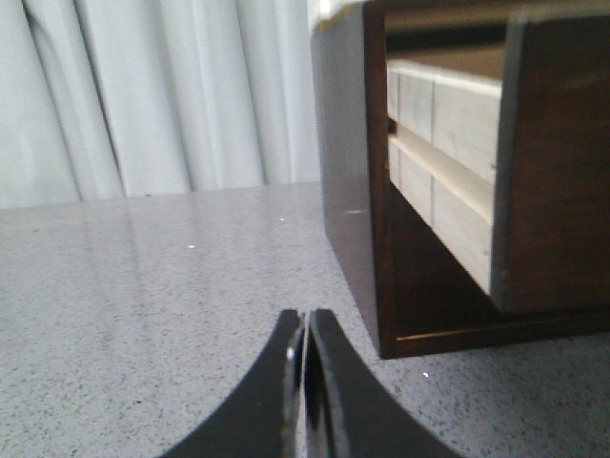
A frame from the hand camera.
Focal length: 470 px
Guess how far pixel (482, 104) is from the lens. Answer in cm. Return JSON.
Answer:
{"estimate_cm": 13.9}
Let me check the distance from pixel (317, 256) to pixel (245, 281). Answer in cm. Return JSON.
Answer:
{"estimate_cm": 8.4}
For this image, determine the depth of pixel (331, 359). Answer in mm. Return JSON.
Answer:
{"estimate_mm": 88}
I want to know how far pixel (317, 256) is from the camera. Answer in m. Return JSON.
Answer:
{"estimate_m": 0.476}
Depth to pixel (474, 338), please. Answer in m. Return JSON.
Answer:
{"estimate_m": 0.303}
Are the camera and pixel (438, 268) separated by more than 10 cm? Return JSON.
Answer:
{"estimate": true}
